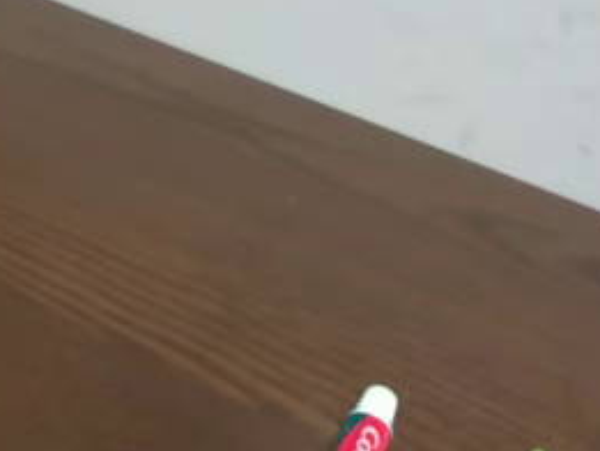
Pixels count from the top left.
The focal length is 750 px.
Prompt: what is distance between the spot at (552, 187) and the spot at (70, 438)
A: 186 mm B: 290 mm C: 452 mm
Response: C

Prompt: depth of the spot at (70, 438)
A: 75 mm B: 298 mm C: 596 mm D: 149 mm
Response: B

Prompt: Of the spot at (97, 254) and the spot at (95, 436), which lies nearer to the camera?
A: the spot at (97, 254) B: the spot at (95, 436)
Response: B

Prompt: The spot at (477, 56) or the spot at (511, 387), which one's closer?
A: the spot at (477, 56) B: the spot at (511, 387)
Response: B

